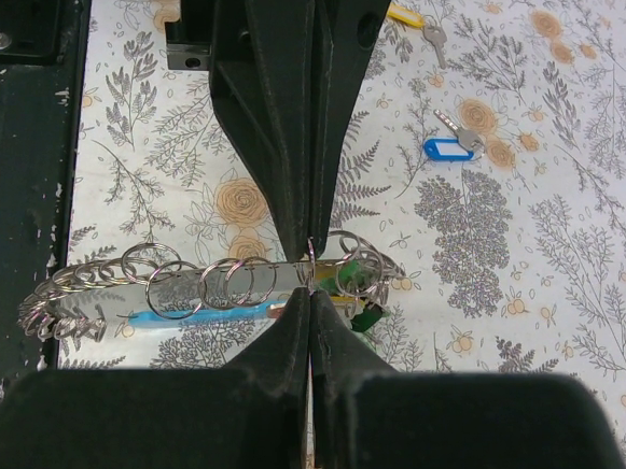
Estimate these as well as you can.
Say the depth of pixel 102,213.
28.0 cm
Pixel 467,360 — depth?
29.9 cm
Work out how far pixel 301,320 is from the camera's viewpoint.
11.1 cm
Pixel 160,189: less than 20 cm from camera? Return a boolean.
false
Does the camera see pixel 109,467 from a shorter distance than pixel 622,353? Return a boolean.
true
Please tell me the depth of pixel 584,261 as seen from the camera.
35.8 cm
